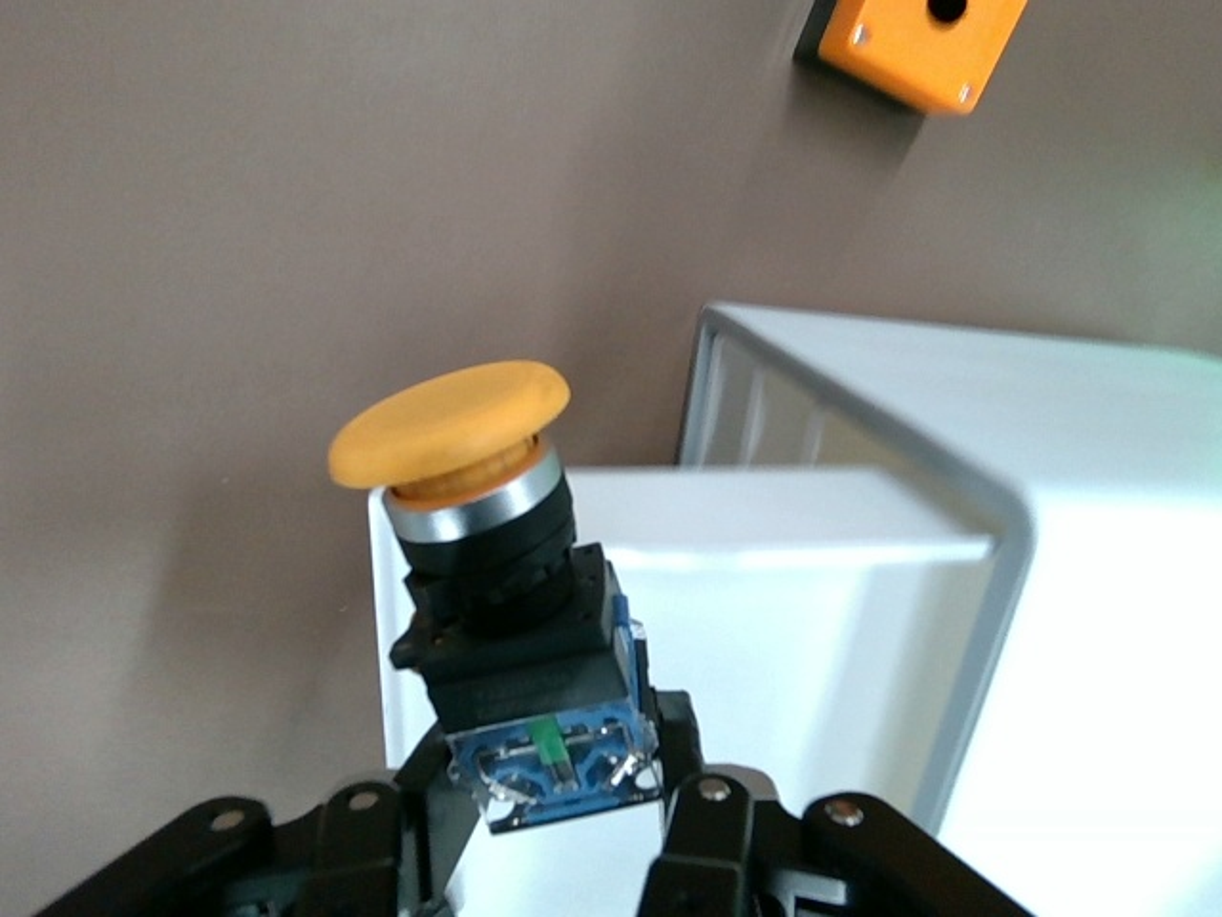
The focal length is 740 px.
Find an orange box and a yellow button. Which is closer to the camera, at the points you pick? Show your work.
Orange box: pixel (930, 56), depth ~ 35.0 cm
Yellow button: pixel (455, 434), depth ~ 11.1 cm
Compare the depths: 11.1 < 35.0
Answer: yellow button
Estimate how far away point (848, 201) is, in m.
0.43
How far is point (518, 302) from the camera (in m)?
0.42
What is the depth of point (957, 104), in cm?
36.3
